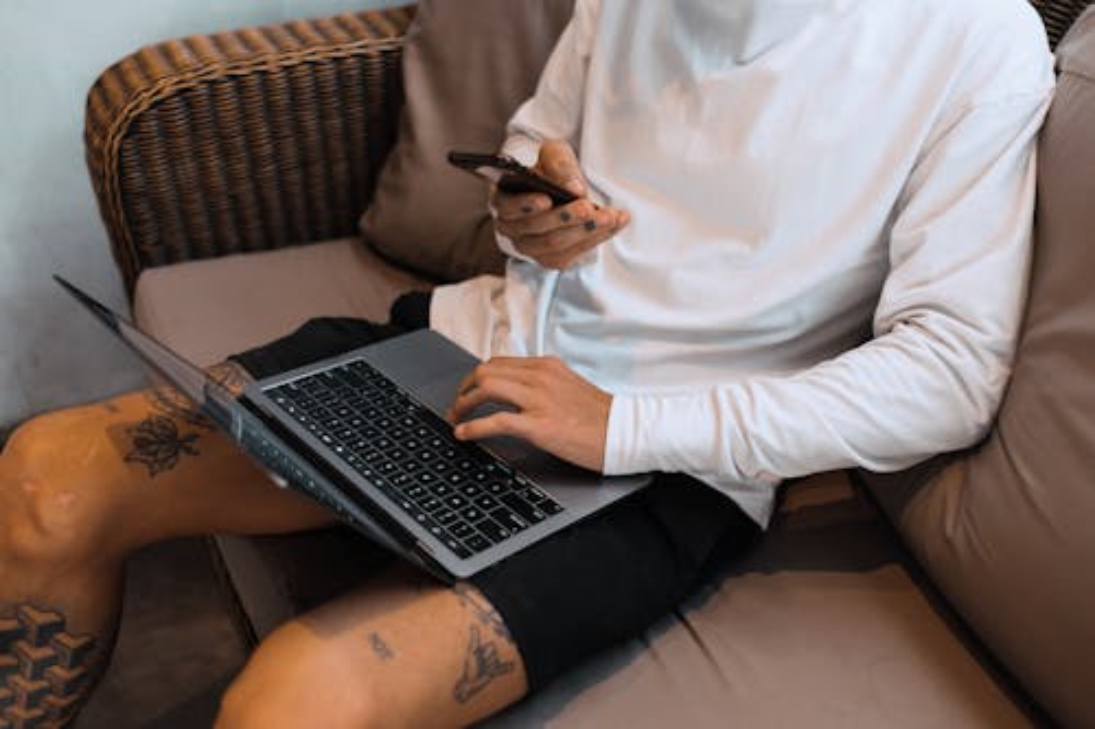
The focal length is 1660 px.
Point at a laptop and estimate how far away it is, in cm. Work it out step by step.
Pixel: (393, 447)
Edge pixels: (55, 276), (585, 517)
Apparent span = √((585 − 55)² + (517 − 276)²) = 582 px
Real span ≈ 45.8 cm
Depth = focal length × real span / apparent span = 1660 × 45.8 / 582 = 130.6 cm
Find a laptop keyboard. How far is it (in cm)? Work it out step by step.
Pixel: (415, 458)
Edge pixels: (296, 379), (526, 528)
Apparent span = √((526 − 296)² + (528 − 379)²) = 274 px
Real span ≈ 21.7 cm
Depth = focal length × real span / apparent span = 1660 × 21.7 / 274 = 131.5 cm
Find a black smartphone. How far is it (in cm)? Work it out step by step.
Pixel: (509, 176)
Edge pixels: (450, 152), (574, 200)
Apparent span = √((574 − 450)² + (200 − 152)²) = 133 px
Real span ≈ 10.9 cm
Depth = focal length × real span / apparent span = 1660 × 10.9 / 133 = 136.0 cm
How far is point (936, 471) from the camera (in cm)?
133.9
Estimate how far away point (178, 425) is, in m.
1.352
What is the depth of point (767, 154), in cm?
136.4
